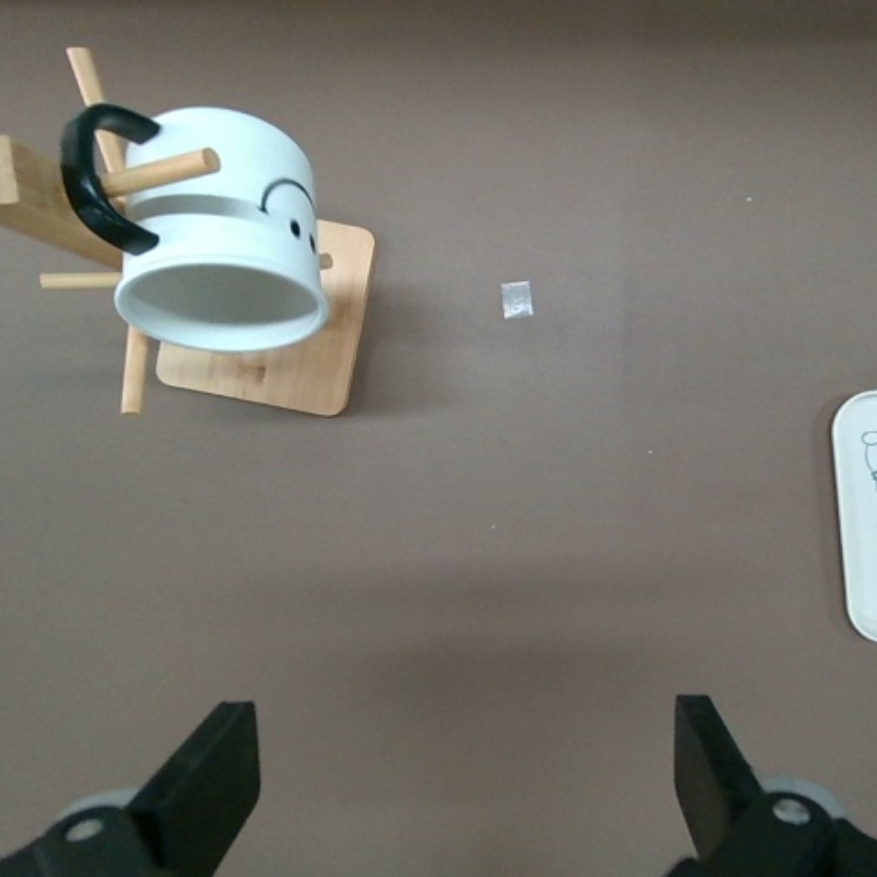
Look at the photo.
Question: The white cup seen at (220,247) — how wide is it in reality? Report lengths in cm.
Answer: ~9.1 centimeters.

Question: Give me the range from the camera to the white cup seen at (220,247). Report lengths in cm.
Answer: ~29.8 centimeters.

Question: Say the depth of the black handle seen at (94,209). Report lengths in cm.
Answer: ~28.1 centimeters.

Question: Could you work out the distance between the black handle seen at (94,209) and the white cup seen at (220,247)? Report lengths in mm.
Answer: ~48 millimeters.

